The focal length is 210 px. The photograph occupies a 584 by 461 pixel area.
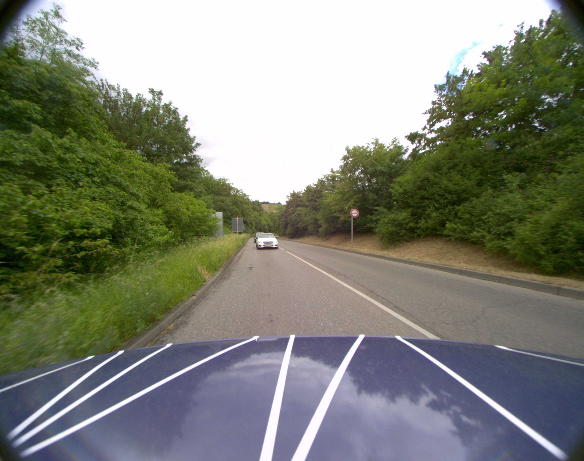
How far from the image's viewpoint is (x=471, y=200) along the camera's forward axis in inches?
356

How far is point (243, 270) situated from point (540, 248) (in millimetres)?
9622

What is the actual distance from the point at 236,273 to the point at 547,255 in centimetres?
947

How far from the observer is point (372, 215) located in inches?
681

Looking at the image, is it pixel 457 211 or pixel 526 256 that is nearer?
pixel 526 256

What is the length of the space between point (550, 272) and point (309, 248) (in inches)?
570

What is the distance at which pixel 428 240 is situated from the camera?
1085 cm

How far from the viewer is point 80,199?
4.11m

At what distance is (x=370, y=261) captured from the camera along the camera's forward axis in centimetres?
1018

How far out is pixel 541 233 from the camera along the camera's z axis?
5229 mm

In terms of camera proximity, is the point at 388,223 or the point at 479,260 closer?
the point at 479,260

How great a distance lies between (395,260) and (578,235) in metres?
5.02

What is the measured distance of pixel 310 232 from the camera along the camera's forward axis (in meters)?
33.0

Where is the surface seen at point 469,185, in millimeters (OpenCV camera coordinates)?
(7208, -1917, 8392)

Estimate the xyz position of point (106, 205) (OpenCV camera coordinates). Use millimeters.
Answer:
(-4683, -673, 5145)

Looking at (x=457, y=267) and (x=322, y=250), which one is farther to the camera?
(x=322, y=250)

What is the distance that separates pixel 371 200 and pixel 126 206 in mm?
14346

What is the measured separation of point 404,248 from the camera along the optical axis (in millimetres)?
11591

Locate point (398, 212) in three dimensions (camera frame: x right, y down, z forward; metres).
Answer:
(6.39, -1.24, 12.39)

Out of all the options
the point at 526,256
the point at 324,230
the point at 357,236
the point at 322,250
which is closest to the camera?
the point at 526,256

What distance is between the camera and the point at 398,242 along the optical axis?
12.5 meters

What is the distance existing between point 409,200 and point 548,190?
5225mm

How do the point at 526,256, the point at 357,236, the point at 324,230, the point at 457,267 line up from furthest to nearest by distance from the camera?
the point at 324,230 → the point at 357,236 → the point at 457,267 → the point at 526,256
